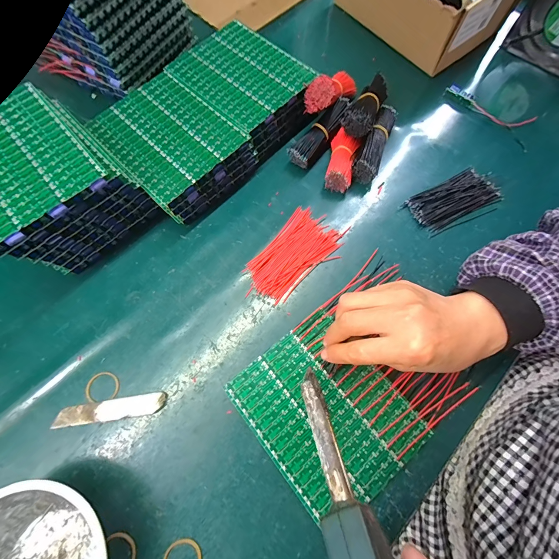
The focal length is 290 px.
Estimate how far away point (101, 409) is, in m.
0.278
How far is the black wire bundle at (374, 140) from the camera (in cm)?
37.0
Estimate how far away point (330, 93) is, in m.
0.354
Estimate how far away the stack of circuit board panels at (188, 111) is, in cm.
37.4
